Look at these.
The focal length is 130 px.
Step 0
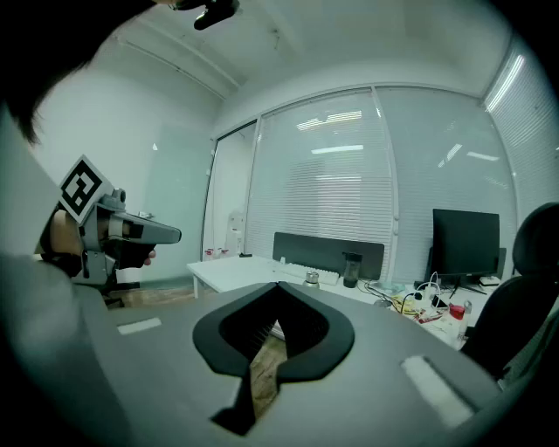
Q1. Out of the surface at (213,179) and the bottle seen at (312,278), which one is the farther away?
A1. surface at (213,179)

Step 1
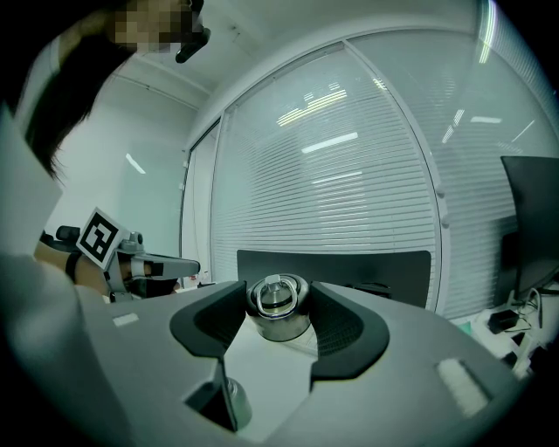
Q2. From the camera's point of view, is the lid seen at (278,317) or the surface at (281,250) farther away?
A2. surface at (281,250)

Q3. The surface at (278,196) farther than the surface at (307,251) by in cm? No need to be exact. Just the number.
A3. 11

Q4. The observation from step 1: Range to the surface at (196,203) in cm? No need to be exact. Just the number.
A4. 145

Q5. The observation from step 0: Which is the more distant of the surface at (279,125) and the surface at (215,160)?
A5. surface at (215,160)

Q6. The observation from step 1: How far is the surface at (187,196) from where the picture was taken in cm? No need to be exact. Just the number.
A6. 149

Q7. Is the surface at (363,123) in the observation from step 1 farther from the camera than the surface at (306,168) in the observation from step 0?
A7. No.

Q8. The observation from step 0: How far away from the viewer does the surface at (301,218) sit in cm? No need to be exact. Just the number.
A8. 99

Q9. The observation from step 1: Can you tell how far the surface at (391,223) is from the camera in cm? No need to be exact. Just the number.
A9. 34

